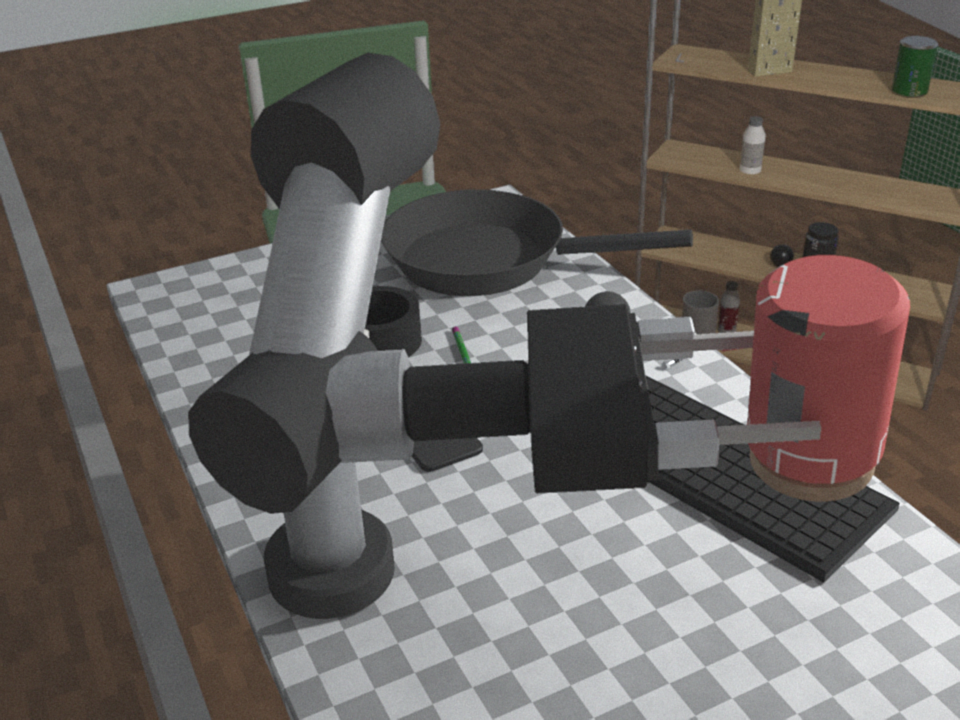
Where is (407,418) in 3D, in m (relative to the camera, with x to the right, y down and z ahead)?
(-0.043, 0.035, 0.648)

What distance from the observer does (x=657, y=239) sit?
4.470 ft

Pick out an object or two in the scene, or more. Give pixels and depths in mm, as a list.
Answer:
- jar (825,372): 598 mm

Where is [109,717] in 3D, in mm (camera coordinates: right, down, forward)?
(-661, 638, 1957)

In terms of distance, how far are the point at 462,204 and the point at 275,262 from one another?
881 millimetres

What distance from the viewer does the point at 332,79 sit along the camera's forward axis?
695mm

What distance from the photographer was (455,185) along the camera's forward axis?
12.229 feet

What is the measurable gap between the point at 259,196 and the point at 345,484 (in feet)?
9.651

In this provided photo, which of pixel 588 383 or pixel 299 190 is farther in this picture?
pixel 299 190

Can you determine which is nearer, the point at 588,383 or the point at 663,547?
the point at 588,383

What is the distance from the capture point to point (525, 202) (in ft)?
4.960

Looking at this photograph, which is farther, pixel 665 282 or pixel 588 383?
pixel 665 282

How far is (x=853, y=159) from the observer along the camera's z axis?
3.804 metres

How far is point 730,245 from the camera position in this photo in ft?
9.183

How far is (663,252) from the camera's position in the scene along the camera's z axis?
9.118ft

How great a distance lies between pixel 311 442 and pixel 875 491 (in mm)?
633

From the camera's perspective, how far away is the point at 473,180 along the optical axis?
12.323ft

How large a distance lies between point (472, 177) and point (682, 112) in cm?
96.2
